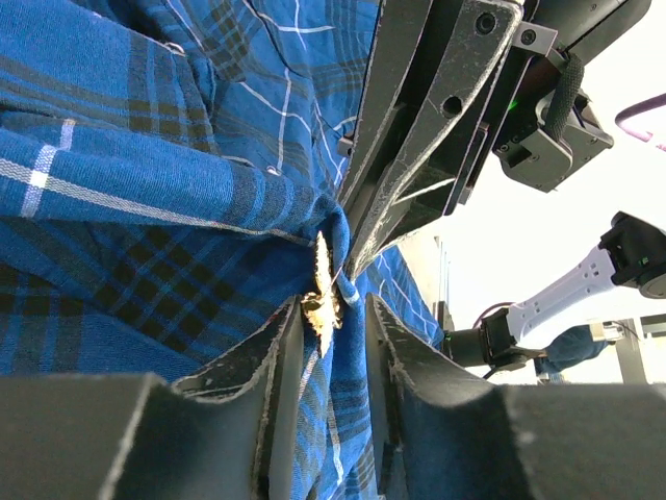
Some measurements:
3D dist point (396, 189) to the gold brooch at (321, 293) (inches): 2.1
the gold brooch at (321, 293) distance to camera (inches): 5.7
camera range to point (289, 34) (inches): 15.0
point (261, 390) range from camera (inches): 2.8
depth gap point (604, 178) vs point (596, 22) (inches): 22.0
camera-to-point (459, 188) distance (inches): 8.1
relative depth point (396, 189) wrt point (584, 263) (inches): -13.0
